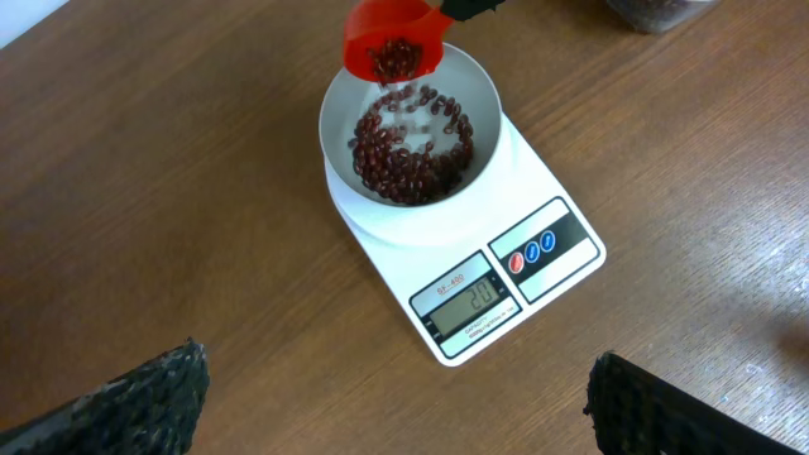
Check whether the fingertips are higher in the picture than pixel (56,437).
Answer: Yes.
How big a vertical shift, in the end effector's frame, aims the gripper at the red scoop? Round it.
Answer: Up 3 in.
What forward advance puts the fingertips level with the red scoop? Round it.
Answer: 7 in.
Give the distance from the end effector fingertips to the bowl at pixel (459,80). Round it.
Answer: 10 in.
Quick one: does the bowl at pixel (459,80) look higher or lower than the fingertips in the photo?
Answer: Higher.
